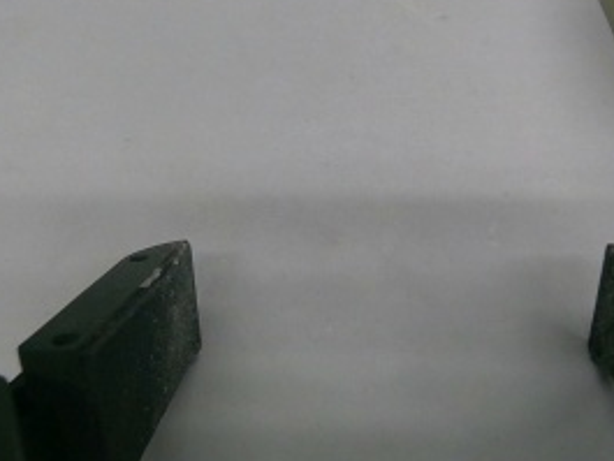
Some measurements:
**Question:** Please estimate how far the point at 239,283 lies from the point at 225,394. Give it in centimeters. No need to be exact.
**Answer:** Roughly 2 cm

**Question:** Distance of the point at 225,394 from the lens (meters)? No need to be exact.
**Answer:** Roughly 0.10 m

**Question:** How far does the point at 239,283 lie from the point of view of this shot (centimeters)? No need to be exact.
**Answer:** Roughly 11 cm

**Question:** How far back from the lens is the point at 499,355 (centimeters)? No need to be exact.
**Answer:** Roughly 10 cm

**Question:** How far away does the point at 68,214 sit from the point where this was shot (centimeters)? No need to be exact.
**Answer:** Roughly 12 cm

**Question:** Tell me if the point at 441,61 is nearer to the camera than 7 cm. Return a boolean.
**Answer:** False

